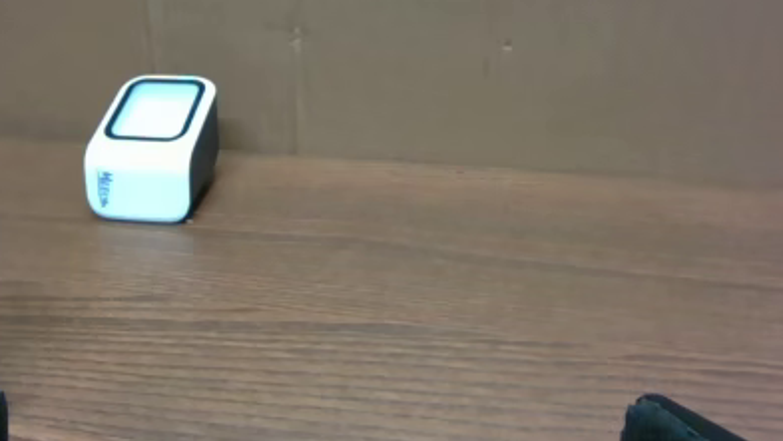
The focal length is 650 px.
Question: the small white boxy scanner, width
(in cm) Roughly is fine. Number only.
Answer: 11

